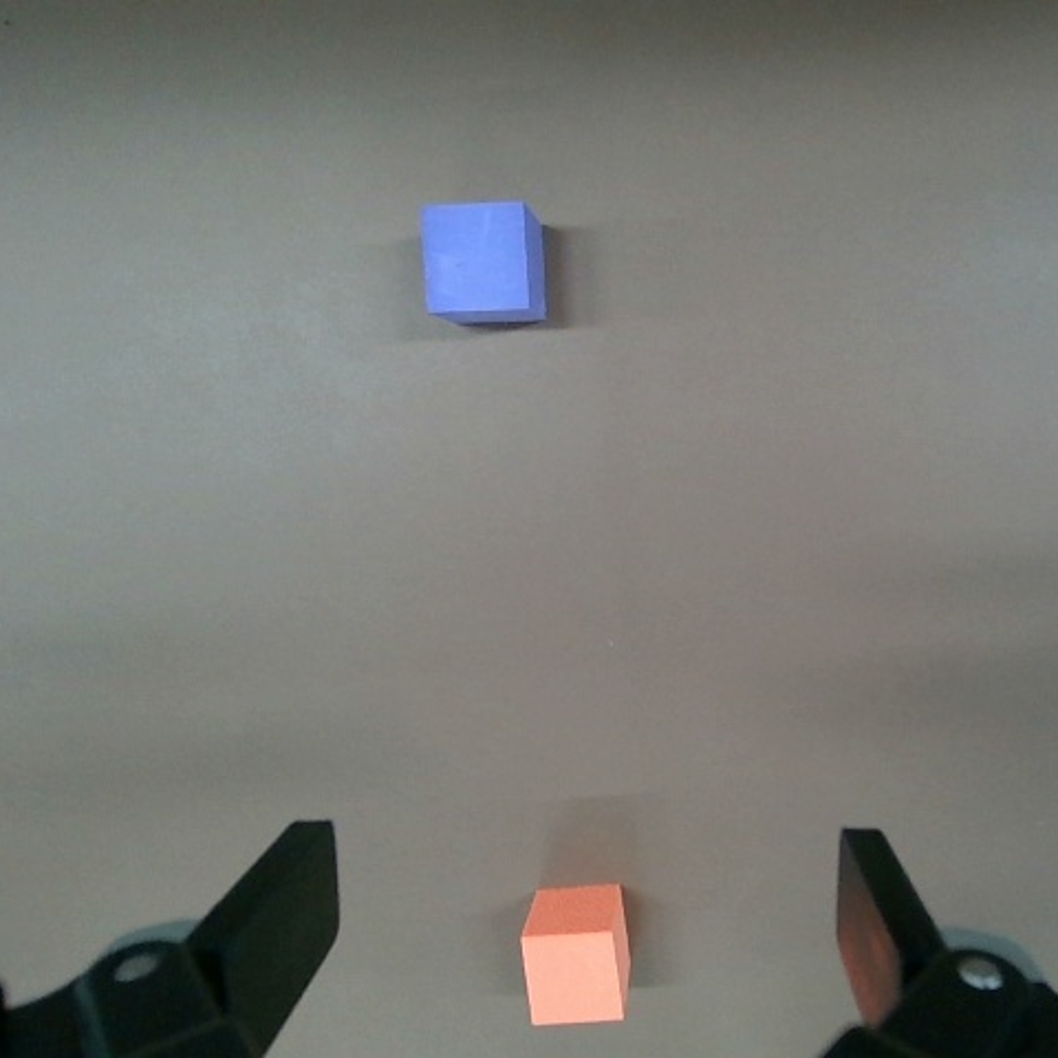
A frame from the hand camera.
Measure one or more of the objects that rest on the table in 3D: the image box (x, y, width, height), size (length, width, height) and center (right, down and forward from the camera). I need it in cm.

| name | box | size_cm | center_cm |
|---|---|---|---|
| orange cube | [520, 884, 110, 141] | [6.8, 6.7, 5.8] | [3.6, 28.1, 57.2] |

